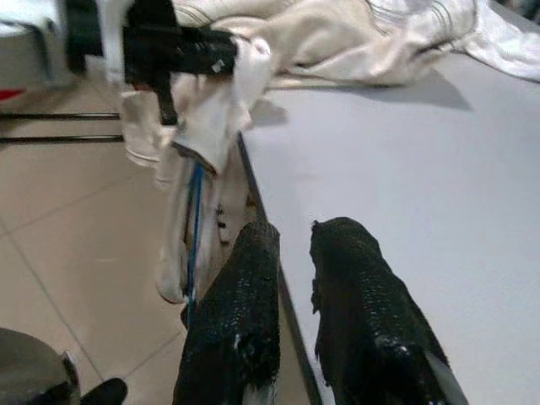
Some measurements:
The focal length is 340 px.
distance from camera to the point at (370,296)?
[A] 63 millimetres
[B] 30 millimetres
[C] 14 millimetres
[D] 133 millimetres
[A]
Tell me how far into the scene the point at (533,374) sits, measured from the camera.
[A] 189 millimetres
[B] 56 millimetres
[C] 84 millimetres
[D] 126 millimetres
[A]
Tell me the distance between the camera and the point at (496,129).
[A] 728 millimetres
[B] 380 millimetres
[B]
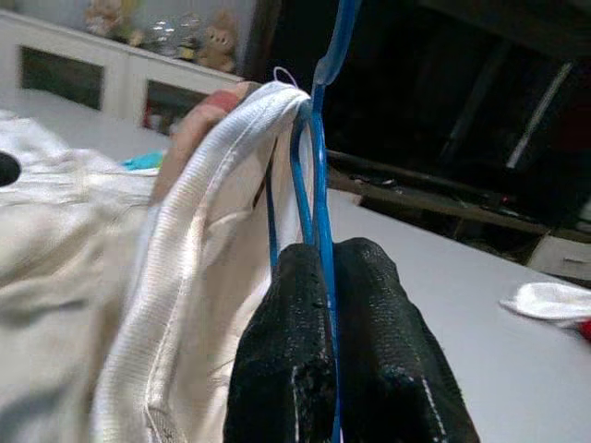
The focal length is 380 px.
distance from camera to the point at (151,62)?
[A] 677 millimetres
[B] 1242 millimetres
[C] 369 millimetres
[B]
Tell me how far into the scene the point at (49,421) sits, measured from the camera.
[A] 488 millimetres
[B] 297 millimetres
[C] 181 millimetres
[C]
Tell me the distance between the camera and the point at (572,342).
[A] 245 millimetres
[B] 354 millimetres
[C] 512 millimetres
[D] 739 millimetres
[C]
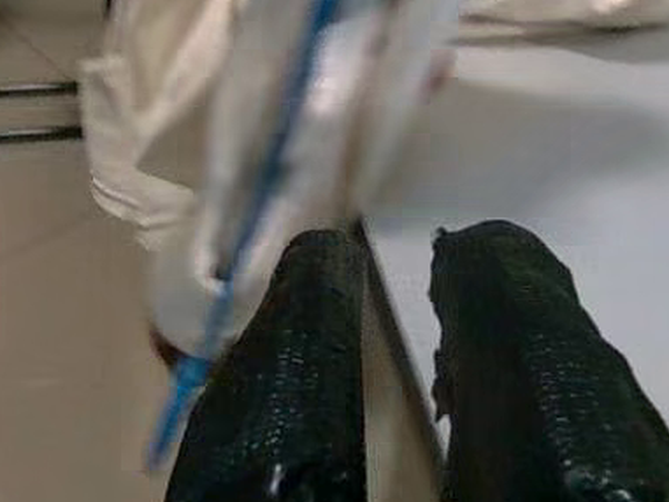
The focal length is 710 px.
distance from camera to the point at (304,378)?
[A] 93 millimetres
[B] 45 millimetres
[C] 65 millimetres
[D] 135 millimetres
[C]
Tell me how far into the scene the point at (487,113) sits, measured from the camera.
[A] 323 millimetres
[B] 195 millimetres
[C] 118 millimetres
[A]
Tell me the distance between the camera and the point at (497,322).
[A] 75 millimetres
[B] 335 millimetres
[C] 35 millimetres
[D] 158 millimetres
[A]
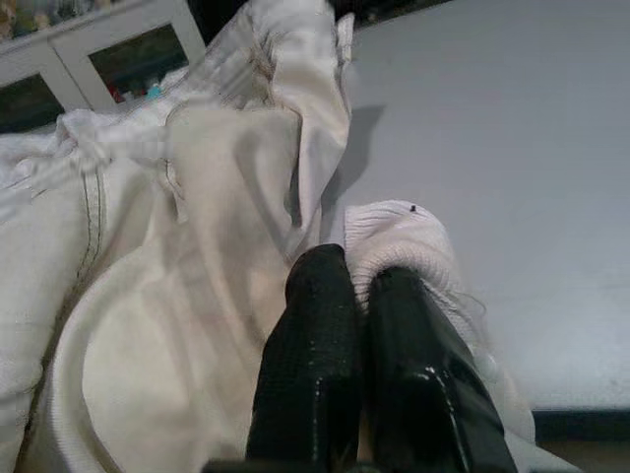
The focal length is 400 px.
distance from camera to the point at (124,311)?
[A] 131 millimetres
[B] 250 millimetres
[A]
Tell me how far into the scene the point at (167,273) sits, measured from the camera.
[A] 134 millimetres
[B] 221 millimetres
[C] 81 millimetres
[A]
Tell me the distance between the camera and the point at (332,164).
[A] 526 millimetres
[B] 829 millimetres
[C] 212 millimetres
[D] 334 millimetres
[C]
